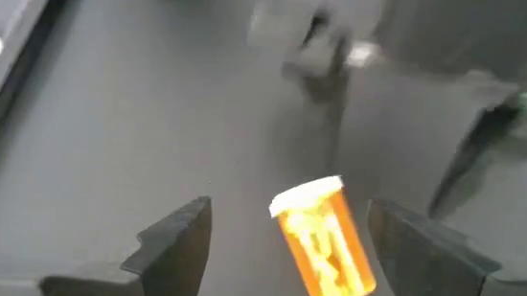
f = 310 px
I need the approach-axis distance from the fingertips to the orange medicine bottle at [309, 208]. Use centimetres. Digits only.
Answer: 6.4
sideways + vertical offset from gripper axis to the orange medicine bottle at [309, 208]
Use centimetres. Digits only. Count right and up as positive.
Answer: [1.8, -3.3]
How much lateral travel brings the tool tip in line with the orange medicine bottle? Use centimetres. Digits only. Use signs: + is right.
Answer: 1.8
